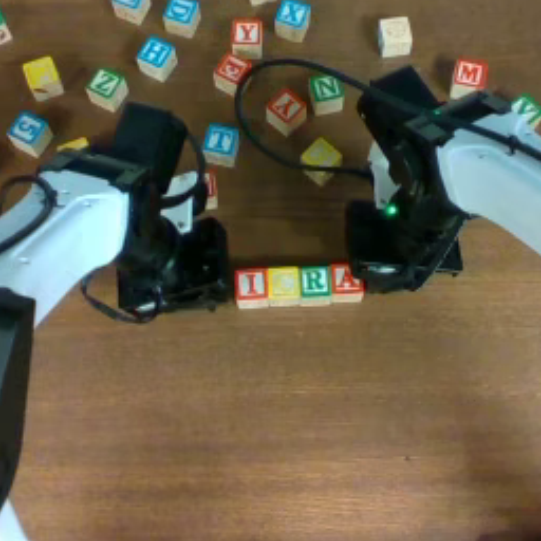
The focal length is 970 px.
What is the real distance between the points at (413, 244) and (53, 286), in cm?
33.5
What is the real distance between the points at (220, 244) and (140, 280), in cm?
7.7
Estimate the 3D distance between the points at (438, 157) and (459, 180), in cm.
2.4
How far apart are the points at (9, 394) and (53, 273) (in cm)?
10.0
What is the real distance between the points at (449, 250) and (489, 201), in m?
0.22
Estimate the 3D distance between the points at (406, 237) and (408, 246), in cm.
1.0
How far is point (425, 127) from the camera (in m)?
0.69
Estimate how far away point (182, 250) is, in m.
0.81
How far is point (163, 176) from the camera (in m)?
0.78
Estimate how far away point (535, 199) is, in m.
0.57
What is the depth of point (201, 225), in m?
0.84
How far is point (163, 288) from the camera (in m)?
0.81
